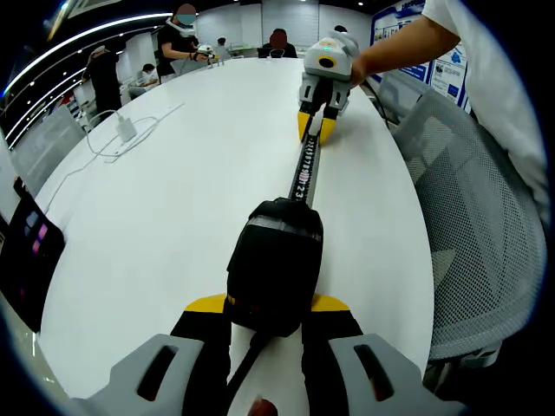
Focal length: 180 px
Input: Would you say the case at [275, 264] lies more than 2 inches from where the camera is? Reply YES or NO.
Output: YES.
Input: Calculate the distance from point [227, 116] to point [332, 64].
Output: Point [227, 116] and point [332, 64] are 9.8 inches apart.
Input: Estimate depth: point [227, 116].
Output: The scene depth at point [227, 116] is 14.2 inches.
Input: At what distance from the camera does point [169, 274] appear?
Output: The image puts point [169, 274] at a depth of 6.2 inches.
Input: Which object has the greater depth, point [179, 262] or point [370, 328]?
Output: Of the pair point [179, 262] and point [370, 328], the one farther out is point [179, 262].
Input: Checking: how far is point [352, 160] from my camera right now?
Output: The camera sees point [352, 160] at a depth of 10.3 inches.
